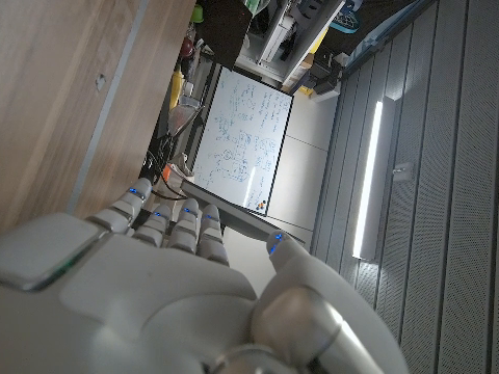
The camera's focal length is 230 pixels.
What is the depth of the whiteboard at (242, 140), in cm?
222.9
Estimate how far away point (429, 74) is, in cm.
166.9
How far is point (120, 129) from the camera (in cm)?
31.7
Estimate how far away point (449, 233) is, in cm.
128.6
